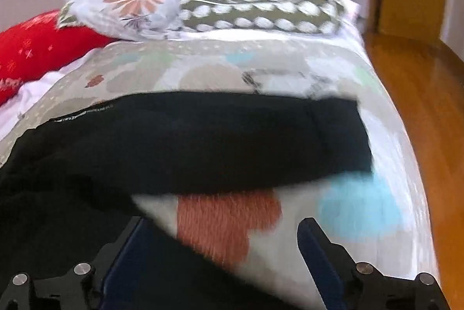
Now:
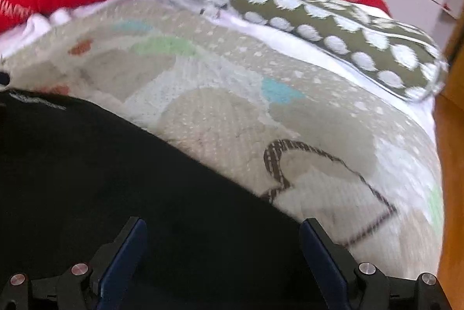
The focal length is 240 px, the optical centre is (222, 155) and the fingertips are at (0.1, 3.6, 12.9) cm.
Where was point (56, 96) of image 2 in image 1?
[100, 104]
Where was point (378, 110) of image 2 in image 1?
[304, 46]
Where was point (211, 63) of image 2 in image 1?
[192, 59]
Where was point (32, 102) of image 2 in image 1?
[78, 116]
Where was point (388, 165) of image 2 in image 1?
[318, 66]
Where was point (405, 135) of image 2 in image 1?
[326, 51]
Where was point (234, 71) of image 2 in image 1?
[207, 59]
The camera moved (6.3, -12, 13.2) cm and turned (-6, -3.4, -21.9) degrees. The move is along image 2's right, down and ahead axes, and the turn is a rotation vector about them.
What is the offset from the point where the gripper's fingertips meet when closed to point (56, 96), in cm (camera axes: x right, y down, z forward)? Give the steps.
In image 1: (100, 104)
Lens distortion: too large to triangulate
Depth by eye ≈ 21.5 cm
Right of the camera ≈ -18.5 cm
Down from the camera ≈ -6.6 cm
From the fingertips = (right, down, depth) - fingertips = (-18.5, -6.6, 21.5) - (0.1, 3.6, 12.9) = (-18.6, -10.2, 8.6) cm
Between the fingers? no
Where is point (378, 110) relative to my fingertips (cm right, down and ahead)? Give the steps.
In image 1: (304, 46)
Lens distortion: too large to triangulate
Depth by eye ≈ 26.0 cm
Right of the camera ≈ 20.4 cm
Down from the camera ≈ -5.9 cm
From the fingertips = (right, down, depth) - fingertips = (20.4, -5.9, 26.0) - (0.1, 3.6, 12.9) = (20.3, -9.5, 13.1) cm
Between the fingers? no
